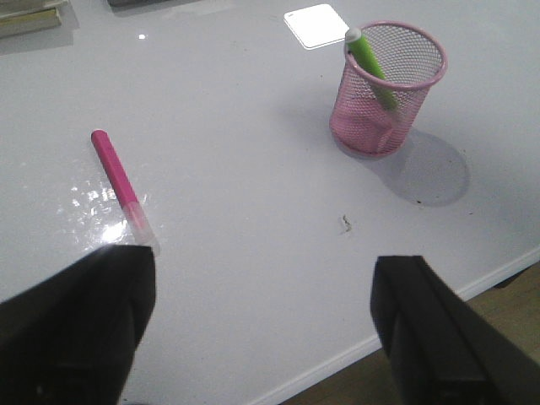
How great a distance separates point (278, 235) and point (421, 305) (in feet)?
0.93

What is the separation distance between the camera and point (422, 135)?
441 mm

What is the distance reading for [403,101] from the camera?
35.2 cm

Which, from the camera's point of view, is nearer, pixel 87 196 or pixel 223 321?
pixel 223 321

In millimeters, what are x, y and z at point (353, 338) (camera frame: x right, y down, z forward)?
(65, 120, 323)

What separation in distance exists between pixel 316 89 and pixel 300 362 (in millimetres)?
291

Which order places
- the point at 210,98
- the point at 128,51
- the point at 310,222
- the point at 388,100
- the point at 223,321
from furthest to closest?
1. the point at 128,51
2. the point at 210,98
3. the point at 310,222
4. the point at 388,100
5. the point at 223,321

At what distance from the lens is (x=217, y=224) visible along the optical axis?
372 mm

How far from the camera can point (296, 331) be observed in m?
0.32

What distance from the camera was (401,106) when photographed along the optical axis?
1.174 feet

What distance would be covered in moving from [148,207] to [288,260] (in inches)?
5.34

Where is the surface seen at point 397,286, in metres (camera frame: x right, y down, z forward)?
(0.029, 0.023, 0.095)

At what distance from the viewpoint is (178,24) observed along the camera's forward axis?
52.2cm

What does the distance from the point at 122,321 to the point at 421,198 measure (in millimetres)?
358

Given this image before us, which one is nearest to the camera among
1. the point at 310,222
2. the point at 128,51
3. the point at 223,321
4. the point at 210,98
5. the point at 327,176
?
the point at 223,321

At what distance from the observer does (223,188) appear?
393 mm

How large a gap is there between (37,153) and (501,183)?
45.5 cm

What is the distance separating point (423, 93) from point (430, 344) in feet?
1.02

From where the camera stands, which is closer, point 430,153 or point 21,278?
point 21,278

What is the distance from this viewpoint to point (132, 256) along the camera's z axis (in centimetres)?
10.3

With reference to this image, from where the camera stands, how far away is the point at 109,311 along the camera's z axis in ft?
0.27

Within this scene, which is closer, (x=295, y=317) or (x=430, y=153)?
(x=295, y=317)

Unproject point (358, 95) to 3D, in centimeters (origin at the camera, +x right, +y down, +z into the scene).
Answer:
(7.7, -7.8, 36.8)
